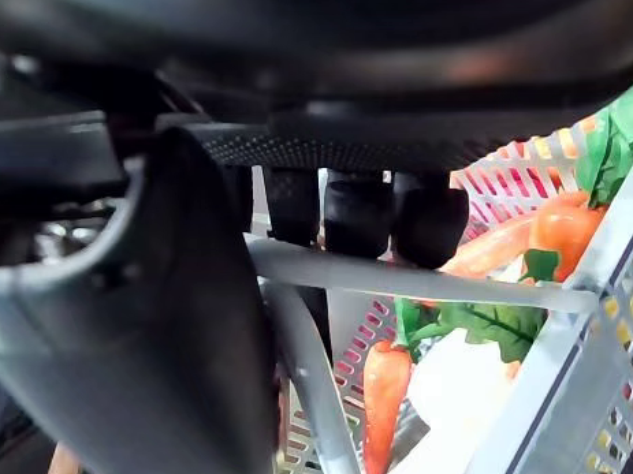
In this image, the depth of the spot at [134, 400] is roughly 6.7 cm.
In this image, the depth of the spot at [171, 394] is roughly 6.8 cm.
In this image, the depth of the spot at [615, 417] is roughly 21.0 cm.
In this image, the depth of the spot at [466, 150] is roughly 6.7 cm.
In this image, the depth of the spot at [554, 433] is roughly 16.6 cm.
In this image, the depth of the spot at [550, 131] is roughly 6.1 cm.
